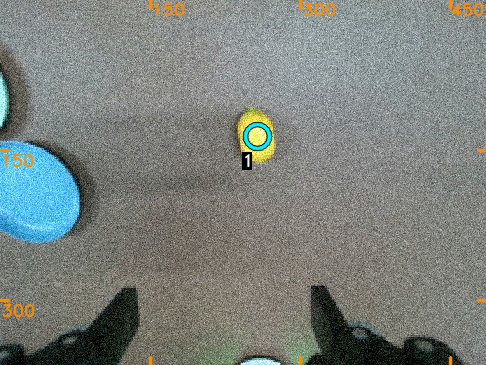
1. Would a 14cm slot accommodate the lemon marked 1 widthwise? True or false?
True
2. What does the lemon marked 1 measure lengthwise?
9.4cm
